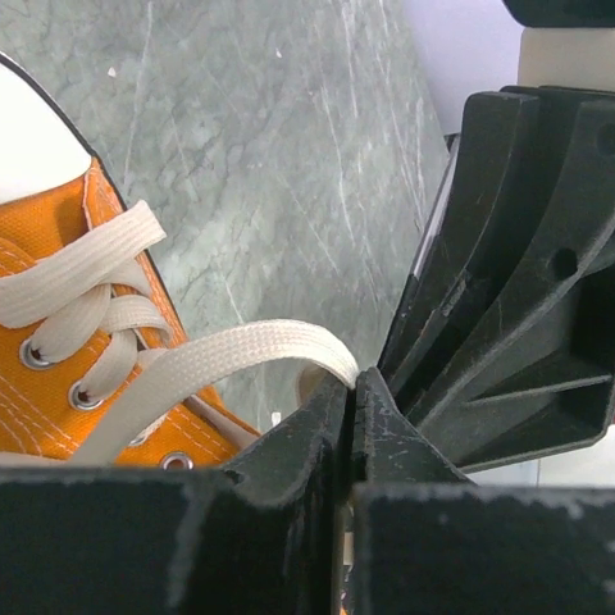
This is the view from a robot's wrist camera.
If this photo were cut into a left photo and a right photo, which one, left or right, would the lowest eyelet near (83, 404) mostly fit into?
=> left
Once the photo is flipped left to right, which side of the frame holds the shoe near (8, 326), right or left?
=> right
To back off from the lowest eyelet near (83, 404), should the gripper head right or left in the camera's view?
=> right
